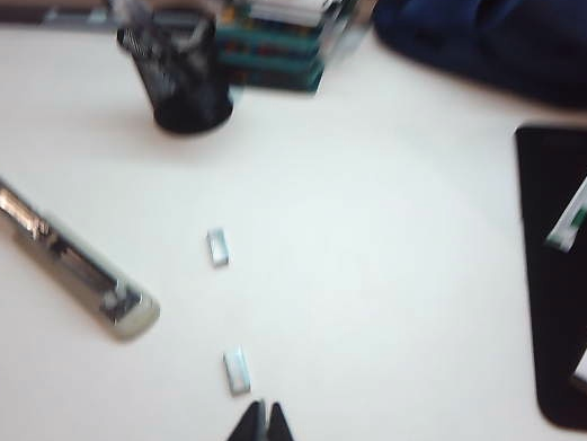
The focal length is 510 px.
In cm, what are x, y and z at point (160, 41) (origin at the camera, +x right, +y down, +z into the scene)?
(-12.0, -16.2, 46.9)

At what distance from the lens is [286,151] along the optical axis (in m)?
0.493

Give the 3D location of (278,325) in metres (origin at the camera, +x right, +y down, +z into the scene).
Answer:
(-0.011, 0.077, 0.378)

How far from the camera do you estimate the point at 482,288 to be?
1.246ft

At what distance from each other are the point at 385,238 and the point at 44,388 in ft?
0.898

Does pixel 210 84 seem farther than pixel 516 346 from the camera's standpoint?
Yes

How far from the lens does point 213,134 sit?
518 millimetres

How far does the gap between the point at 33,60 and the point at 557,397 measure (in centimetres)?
65.2

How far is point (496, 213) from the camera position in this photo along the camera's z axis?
1.383 ft

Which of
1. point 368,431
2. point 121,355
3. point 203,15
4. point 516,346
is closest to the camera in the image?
point 368,431

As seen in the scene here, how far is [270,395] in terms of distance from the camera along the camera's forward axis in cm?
34.7

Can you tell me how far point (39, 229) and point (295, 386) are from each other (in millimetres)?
241

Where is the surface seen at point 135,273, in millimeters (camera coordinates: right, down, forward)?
(-127, 43, 421)

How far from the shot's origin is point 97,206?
18.50 inches

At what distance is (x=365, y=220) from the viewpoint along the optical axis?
1.413ft

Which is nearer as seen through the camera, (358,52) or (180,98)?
(180,98)

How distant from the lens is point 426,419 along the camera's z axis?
1.071 feet

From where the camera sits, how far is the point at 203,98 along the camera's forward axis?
501 millimetres

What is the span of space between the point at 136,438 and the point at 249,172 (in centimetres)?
24.1

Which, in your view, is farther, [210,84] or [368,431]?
[210,84]

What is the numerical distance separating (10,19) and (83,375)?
1.829 feet

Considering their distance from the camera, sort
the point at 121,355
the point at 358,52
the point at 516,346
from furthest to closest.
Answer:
the point at 358,52, the point at 121,355, the point at 516,346

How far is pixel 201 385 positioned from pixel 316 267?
121mm
